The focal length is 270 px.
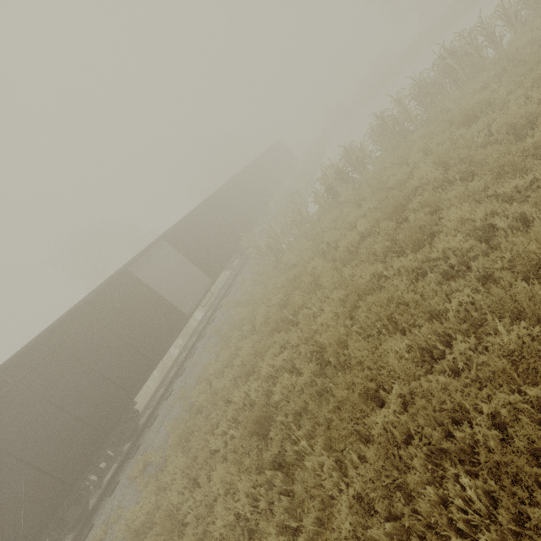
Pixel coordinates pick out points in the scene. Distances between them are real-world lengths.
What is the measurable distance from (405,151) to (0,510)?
15.1 metres

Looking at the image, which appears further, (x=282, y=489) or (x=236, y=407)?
(x=236, y=407)

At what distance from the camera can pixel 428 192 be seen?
664cm

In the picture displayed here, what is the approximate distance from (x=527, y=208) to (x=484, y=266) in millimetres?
1072

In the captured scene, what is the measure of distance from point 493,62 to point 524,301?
34.4ft

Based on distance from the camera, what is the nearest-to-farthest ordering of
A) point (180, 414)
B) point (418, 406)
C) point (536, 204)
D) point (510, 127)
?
point (418, 406), point (536, 204), point (510, 127), point (180, 414)

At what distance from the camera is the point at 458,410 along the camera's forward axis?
9.66ft

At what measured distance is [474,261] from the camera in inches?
166

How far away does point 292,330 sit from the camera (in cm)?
730

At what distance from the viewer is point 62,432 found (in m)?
7.82

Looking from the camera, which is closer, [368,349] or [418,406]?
[418,406]

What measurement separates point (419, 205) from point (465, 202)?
1196 mm

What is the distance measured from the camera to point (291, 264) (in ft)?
37.9

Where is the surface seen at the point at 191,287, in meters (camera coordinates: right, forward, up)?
(-5.18, 17.72, -1.14)

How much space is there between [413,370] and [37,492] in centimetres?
961

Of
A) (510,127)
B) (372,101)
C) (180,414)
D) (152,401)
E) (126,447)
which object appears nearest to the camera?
(510,127)

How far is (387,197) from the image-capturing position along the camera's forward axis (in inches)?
342

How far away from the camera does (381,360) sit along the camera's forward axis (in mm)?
4203

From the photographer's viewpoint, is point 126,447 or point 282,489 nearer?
point 282,489

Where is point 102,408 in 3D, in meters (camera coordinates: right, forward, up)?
(-5.40, 8.70, -4.45)

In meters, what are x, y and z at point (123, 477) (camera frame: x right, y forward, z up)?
(-4.54, 8.37, -6.39)

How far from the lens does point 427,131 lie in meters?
9.42
